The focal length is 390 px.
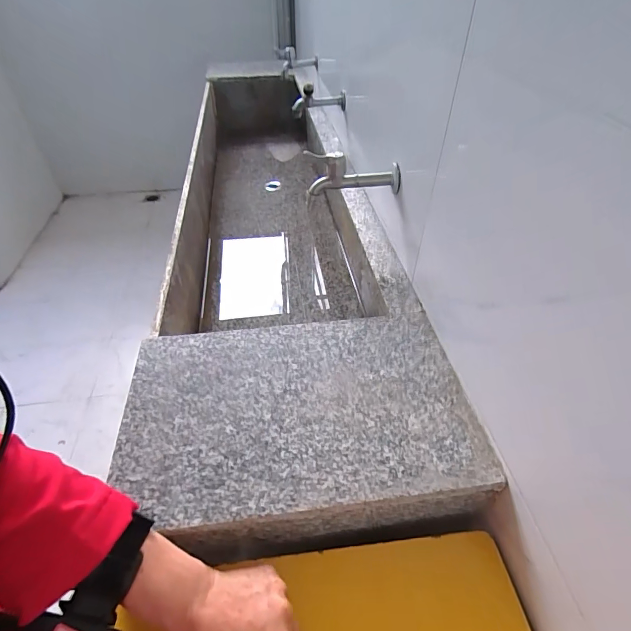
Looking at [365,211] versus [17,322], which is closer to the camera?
[365,211]

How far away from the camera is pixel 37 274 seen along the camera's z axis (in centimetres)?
196.4

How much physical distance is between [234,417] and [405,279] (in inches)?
13.41

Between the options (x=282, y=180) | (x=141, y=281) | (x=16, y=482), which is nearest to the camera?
(x=16, y=482)

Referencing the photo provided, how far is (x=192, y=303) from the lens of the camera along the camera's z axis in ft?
2.641

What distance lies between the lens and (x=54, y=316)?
1.640 metres

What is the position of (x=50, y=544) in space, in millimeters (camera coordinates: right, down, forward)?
(-195, 168, 284)

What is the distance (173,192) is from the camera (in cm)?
257.9

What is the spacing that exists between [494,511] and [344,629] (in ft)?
0.641

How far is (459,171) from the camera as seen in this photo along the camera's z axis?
0.649 metres

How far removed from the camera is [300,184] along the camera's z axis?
4.447 ft

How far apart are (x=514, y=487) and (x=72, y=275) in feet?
7.371

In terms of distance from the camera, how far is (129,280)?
6.751 feet

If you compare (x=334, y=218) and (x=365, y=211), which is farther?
(x=334, y=218)

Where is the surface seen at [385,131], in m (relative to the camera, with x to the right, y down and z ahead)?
(0.189, -0.494, 1.040)

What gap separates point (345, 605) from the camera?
38.0 cm

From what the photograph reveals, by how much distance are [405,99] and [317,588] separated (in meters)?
0.975

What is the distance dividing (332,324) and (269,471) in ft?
0.736

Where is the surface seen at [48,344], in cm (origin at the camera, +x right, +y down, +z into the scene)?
(-108.6, 11.8, 157.4)

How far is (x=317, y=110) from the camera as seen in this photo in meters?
1.167

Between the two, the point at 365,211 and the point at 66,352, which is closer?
the point at 365,211

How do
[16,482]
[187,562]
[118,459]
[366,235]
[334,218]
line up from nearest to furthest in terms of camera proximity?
[16,482], [187,562], [118,459], [366,235], [334,218]

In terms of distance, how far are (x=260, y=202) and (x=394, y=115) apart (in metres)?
0.521
